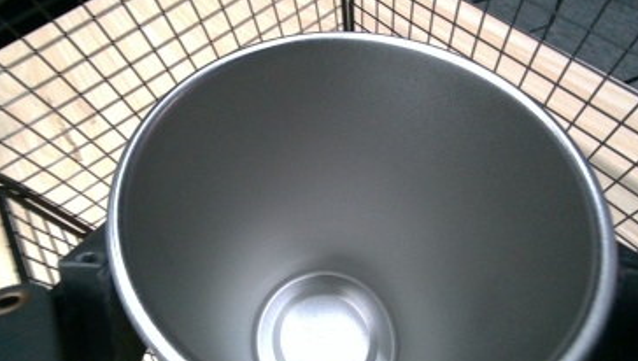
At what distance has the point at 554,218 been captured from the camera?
6.9 centimetres

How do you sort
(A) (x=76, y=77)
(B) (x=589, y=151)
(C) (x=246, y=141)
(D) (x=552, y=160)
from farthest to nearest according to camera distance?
(A) (x=76, y=77)
(B) (x=589, y=151)
(C) (x=246, y=141)
(D) (x=552, y=160)

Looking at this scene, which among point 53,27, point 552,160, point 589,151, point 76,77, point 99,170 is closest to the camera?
point 552,160

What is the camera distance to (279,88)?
8.9 cm

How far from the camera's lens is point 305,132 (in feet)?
0.33

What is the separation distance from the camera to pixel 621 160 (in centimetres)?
24.3

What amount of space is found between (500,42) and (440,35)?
44 mm

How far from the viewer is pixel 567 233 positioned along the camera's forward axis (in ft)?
0.21

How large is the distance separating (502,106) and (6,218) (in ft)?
0.61

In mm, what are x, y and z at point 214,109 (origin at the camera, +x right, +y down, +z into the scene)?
(-23, -16, 82)

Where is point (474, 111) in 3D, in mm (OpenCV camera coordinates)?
(33, -15, 83)

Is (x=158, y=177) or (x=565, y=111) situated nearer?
(x=158, y=177)

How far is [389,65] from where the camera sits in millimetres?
88

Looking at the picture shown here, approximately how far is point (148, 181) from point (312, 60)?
0.04 m

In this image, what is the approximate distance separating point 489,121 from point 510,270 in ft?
0.10

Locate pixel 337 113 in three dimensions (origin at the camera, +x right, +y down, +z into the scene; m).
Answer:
(0.005, -0.017, 0.098)

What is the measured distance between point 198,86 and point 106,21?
38.5 centimetres

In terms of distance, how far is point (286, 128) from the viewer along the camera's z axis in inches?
3.87

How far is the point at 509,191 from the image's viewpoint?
0.08 meters

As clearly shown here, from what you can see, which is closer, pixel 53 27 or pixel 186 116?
pixel 186 116

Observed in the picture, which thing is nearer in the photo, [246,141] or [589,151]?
[246,141]

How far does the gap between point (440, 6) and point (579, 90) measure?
127mm

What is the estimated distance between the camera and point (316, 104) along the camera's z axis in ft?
0.31
